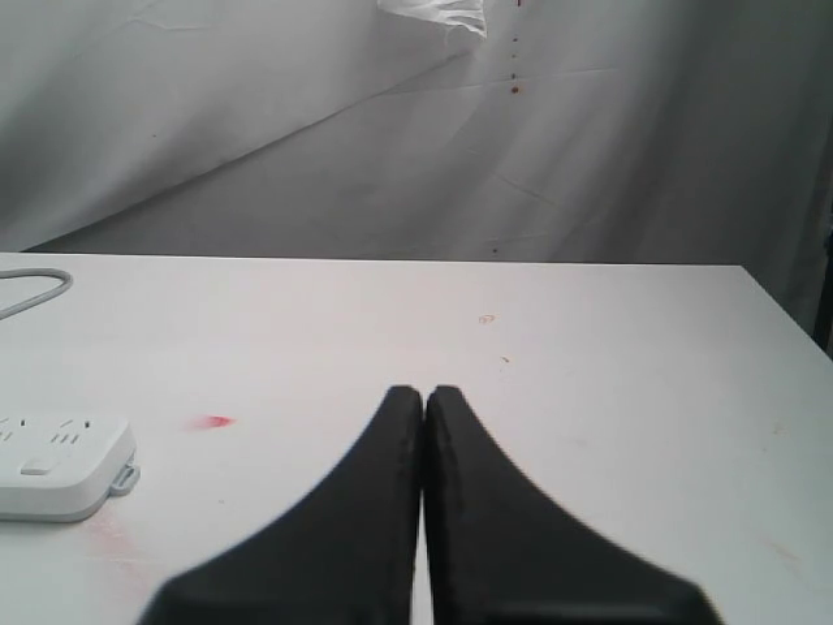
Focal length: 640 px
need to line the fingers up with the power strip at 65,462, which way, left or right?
left

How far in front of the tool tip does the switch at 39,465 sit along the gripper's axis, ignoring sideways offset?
21.5 cm

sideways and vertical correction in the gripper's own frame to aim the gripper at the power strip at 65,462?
left 20.2 cm, down 15.3 cm

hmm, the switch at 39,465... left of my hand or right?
left

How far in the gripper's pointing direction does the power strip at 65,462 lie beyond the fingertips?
21.8 cm

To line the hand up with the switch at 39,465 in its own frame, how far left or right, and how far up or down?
left 21.5 cm, down 15.4 cm

